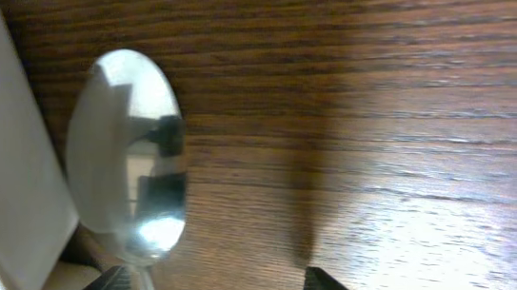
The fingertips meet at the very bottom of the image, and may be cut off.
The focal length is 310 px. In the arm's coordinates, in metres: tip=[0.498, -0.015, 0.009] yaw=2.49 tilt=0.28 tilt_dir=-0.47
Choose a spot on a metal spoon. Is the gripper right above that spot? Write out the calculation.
Metal spoon: at (126, 129)
Going straight down, the gripper lands at: (224, 249)
Offset right in the picture ≈ -0.030 m
Offset up in the picture ≈ 0.043 m
Picture right, in the arm's axes = (cos(yaw), sin(yaw)) = (cos(2.49), sin(2.49)) = (-0.795, 0.606)
Picture up, in the arm's axes = (-sin(yaw), cos(yaw)) = (-0.606, -0.795)
Move = offset right × picture right + offset up × picture up = -0.030 × (-0.795, 0.606) + 0.043 × (-0.606, -0.795) = (-0.002, -0.052) m
New position = tip + move = (0.498, -0.015) + (-0.002, -0.052) = (0.496, -0.067) m
Distance to move = √((-0.002)² + (-0.052)²) = 0.052 m
Lined up (within 0.02 m)? 0.052 ≥ 0.02, so no
